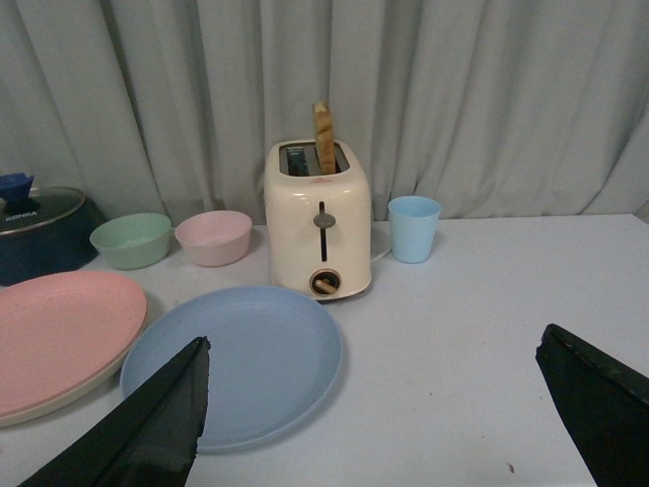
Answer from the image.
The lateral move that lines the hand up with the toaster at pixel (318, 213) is 0.6 inches to the left.
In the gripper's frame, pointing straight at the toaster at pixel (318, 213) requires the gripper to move down.
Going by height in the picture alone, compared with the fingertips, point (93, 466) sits lower.
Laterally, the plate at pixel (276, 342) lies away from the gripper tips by 2.6 inches to the left.
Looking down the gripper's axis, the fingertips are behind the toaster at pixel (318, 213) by 13.6 inches.
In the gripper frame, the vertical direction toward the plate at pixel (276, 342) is down.
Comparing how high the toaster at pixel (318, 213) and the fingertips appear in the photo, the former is higher.
